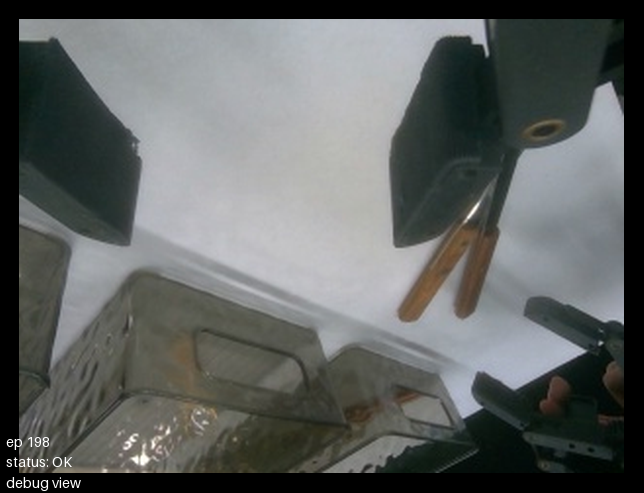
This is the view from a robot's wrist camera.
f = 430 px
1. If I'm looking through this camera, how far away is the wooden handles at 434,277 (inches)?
11.8 in.
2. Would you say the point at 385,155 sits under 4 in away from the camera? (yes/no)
No
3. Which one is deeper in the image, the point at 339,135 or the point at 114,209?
Farther: the point at 339,135
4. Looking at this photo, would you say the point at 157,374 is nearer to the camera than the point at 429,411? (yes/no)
Yes
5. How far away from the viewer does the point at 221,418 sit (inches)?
Maybe 14.3 in.
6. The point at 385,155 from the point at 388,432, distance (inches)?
Around 7.7 in.
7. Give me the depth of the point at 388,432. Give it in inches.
About 11.9 in.
